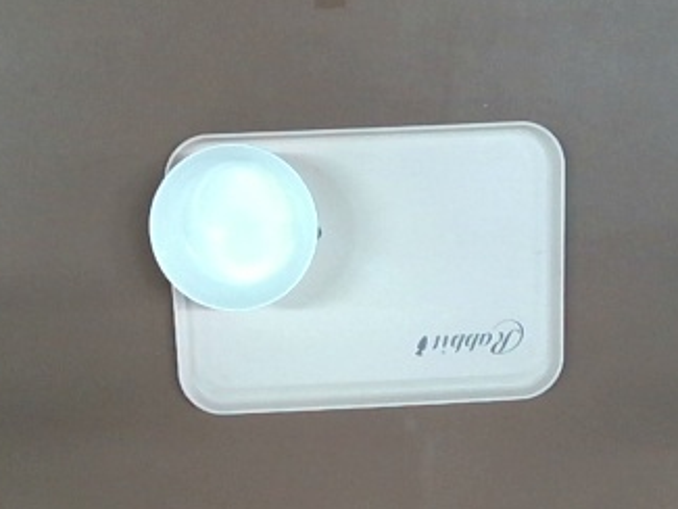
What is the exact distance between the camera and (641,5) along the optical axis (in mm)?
622

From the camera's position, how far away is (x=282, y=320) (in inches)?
25.15

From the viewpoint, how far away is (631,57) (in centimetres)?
62.8

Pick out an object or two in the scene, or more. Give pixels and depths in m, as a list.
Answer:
- tray [449,255]: 0.639 m
- bowl [234,228]: 0.607 m

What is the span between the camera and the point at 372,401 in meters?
0.652

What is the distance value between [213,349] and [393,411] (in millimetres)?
153

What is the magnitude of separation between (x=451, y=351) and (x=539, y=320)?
74mm

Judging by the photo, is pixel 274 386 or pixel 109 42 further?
pixel 274 386

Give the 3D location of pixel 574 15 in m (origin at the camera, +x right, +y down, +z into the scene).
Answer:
(0.178, -0.181, 0.620)

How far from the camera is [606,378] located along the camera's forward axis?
2.172 feet

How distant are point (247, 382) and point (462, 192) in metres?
0.226

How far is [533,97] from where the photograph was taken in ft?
2.058

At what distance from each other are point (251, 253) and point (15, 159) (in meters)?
0.195

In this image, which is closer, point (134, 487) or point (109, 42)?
point (109, 42)

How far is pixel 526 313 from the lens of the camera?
649 mm

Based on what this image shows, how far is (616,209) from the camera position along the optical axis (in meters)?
0.644

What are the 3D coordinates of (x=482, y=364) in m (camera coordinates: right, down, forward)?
(0.115, 0.088, 0.653)
